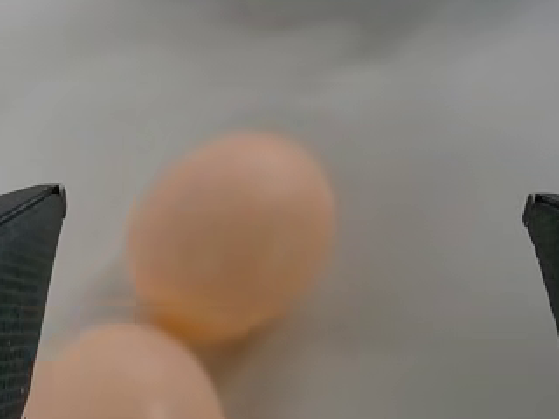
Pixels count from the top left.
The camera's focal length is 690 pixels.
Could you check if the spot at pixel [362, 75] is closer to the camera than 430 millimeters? Yes
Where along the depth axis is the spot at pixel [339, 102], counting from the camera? 194 millimeters
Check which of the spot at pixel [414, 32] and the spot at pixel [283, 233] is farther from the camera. The spot at pixel [414, 32]
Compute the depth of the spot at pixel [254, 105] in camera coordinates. 198 millimeters
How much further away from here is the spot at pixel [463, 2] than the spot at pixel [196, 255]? 80 millimeters
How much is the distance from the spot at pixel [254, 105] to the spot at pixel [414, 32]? 56 millimeters
